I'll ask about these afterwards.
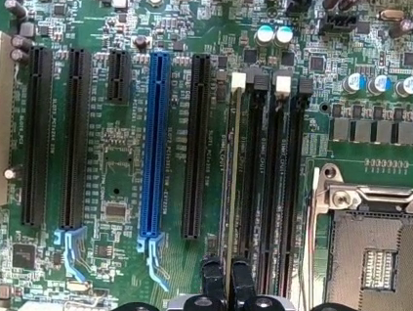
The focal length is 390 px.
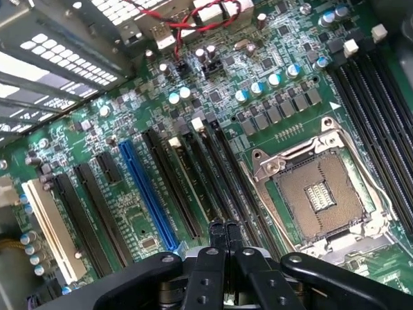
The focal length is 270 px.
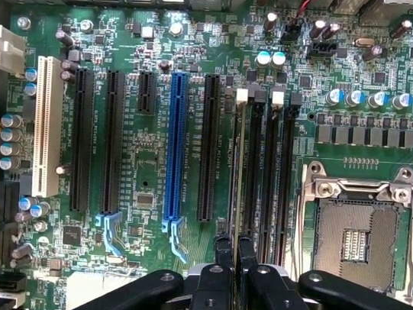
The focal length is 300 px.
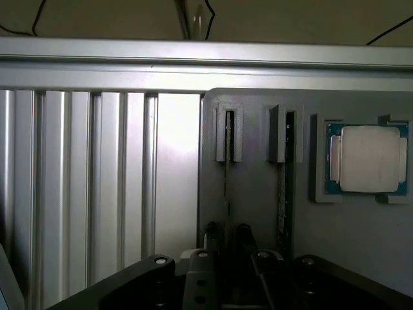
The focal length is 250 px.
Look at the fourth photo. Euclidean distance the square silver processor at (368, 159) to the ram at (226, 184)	9cm
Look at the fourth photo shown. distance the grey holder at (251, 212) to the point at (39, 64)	18cm
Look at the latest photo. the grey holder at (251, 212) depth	17cm
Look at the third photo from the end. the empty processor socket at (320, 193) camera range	20cm
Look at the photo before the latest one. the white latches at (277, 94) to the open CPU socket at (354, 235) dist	10cm
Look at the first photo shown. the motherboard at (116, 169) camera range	20cm
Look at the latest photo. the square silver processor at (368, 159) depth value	16cm
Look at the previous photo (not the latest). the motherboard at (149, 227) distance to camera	19cm
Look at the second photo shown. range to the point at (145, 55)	21cm
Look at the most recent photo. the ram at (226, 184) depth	17cm
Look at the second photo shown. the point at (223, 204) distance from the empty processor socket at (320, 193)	7cm
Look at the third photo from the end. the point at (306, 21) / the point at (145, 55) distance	12cm
